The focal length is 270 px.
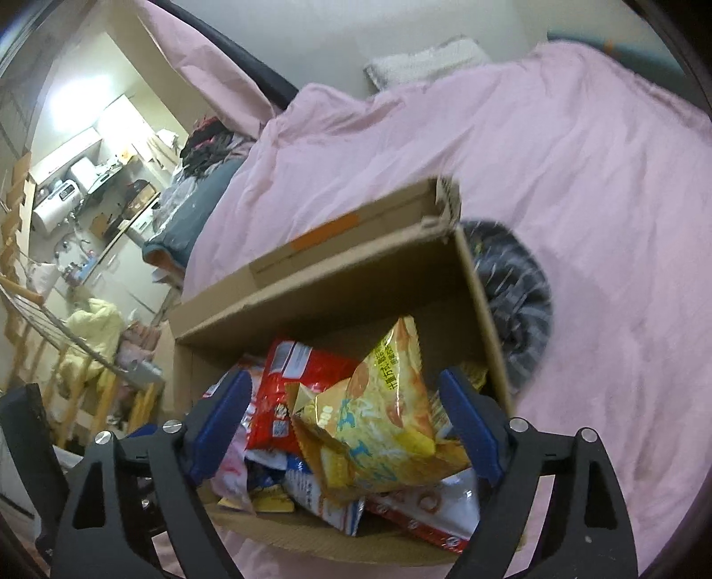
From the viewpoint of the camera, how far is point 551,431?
0.500ft

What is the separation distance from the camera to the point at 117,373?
105.4 centimetres

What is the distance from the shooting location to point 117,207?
2123 mm

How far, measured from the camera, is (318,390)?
18.2 centimetres

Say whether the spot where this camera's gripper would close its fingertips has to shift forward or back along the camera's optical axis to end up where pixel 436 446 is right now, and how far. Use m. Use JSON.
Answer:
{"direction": "back", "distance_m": 0.029}

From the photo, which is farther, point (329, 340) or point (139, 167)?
point (139, 167)

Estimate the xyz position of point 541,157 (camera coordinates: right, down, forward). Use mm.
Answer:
(313, -220, 312)

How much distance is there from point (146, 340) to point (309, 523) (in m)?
2.32

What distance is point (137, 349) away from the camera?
1.72m

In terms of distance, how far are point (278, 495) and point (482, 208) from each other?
16.32 inches

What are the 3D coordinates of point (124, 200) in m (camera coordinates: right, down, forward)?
(-2.423, -1.055, 2.162)

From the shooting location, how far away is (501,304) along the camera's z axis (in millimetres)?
203

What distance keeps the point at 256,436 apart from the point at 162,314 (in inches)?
101.91

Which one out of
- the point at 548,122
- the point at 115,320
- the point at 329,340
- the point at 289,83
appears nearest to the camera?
the point at 329,340

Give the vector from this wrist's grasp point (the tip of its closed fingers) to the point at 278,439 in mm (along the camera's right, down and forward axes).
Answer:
(-46, 61, 36)

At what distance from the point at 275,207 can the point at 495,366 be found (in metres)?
0.56

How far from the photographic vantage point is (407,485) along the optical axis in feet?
0.34

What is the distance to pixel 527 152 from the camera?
335 mm

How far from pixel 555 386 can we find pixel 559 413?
0.078 feet

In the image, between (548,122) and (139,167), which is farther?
(139,167)

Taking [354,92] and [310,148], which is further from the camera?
[354,92]

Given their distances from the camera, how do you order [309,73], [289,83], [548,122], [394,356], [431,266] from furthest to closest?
[309,73] > [289,83] > [548,122] > [431,266] > [394,356]

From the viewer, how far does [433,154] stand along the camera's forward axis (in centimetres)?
45.6

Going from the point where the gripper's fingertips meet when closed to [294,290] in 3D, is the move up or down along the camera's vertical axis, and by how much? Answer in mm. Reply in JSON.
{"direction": "up", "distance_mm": 40}

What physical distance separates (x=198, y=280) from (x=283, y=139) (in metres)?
0.52

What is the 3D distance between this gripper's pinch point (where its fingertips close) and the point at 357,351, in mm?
125

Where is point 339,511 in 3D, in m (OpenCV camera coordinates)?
(-0.004, 0.151, 0.151)
